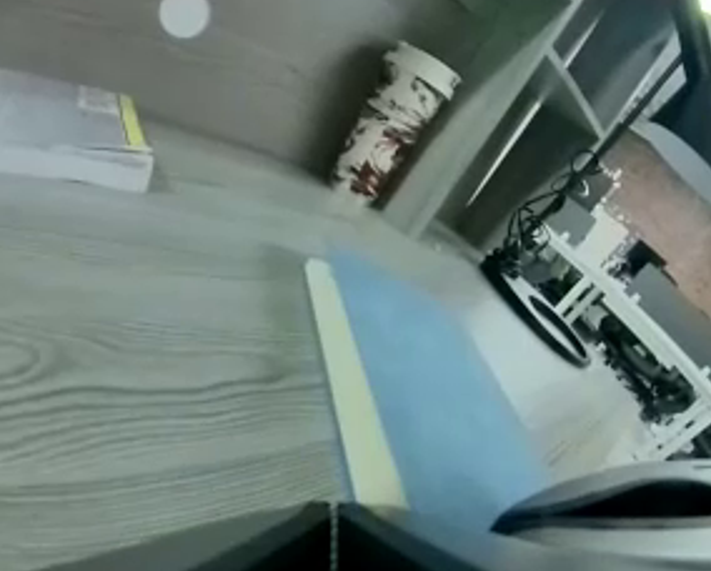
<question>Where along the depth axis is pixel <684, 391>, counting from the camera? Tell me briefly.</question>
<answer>267.0 cm.</answer>
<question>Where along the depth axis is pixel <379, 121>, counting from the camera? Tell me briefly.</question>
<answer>40.5 cm.</answer>
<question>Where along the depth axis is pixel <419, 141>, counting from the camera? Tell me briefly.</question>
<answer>45.9 cm.</answer>
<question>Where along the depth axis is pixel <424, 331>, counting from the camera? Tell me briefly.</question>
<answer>27.7 cm.</answer>
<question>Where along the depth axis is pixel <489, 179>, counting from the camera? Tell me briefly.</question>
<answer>65.9 cm.</answer>
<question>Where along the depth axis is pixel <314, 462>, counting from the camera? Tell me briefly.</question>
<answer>13.6 cm.</answer>
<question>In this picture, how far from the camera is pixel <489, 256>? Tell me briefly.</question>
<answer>Maybe 54.1 cm.</answer>
